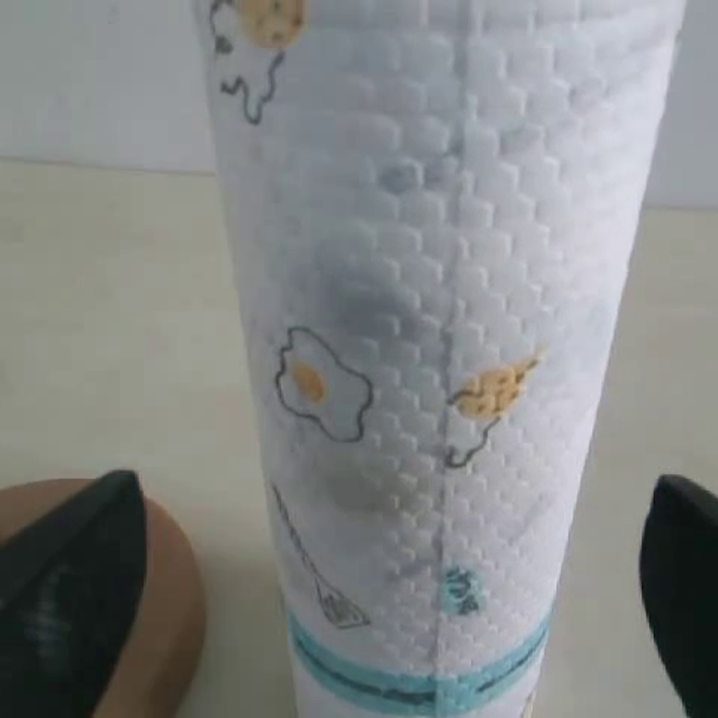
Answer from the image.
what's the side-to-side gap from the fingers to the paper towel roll right 0.5 centimetres
